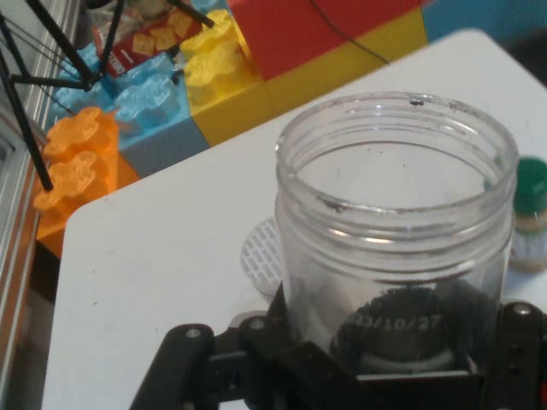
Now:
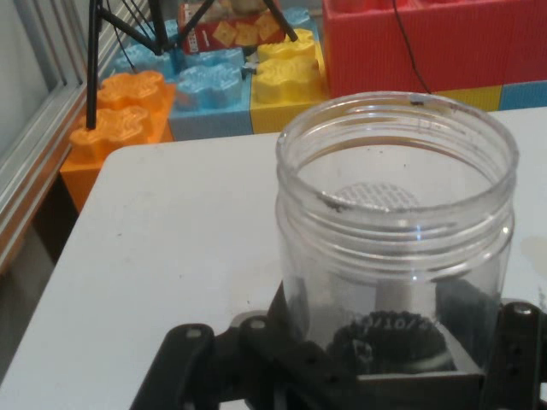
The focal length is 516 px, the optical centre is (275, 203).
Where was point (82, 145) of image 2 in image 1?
[47, 209]
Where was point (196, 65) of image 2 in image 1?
[127, 86]
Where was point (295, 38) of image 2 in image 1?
[211, 24]
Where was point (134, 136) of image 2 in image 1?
[90, 184]
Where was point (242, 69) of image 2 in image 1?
[172, 74]
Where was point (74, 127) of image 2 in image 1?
[35, 193]
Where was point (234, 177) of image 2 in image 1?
[183, 208]
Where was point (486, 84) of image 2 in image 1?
[405, 11]
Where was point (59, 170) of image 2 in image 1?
[36, 237]
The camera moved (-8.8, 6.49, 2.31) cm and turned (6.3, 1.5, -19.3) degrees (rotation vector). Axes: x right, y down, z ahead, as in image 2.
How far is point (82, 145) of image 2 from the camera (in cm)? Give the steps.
Same point in image 1: (47, 209)
Lens distortion: small
With the camera's turn undone = (47, 209) rotated by (-6.3, -1.5, 19.3) degrees = (33, 186)
Disparity in x = 33 - 82 = -49 px
Pixels from centre = 33 - 275 = -242 px
Depth = (focal length · move right - pixels from centre · move ahead) / disparity = (516 · (-8.8) - (-242) · 2.31) / (-49) = (-4540.8 - (-559.02)) / (-49) = -3981.78 / (-49) = 81.3 cm
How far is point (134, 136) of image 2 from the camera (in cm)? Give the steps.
Same point in image 1: (90, 184)
Lens distortion: small
With the camera's turn undone = (90, 184) rotated by (-6.3, -1.5, 19.3) degrees = (83, 177)
Disparity in x = 83 - 134 = -51 px
Pixels from centre = 83 - 275 = -192 px
Depth = (focal length · move right - pixels from centre · move ahead) / disparity = (516 · (-8.8) - (-192) · 2.31) / (-51) = (-4540.8 - (-443.52)) / (-51) = -4097.28 / (-51) = 80.3 cm
